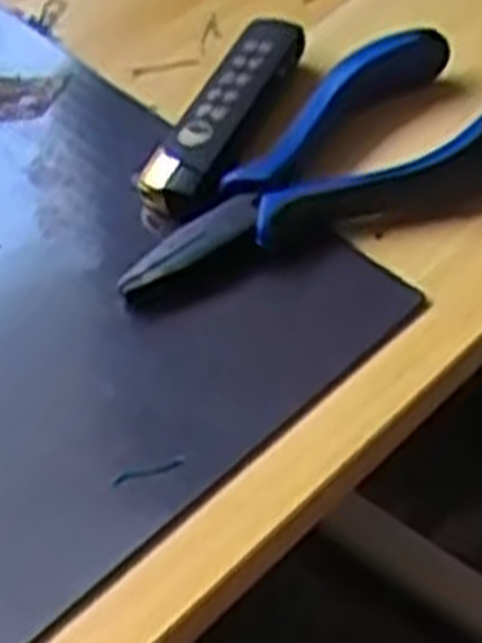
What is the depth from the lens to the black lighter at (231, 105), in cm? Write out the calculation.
Edges: (292, 22), (158, 207)
Actual span across the line of sight ≈ 6.7 cm
Apparent span = √((292 - 158)² + (207 - 22)²) = 228 px
Focal length ≈ 1220 px
Depth = focal length · actual span / apparent span = 1220 · 6.7 / 228 = 35.9 cm
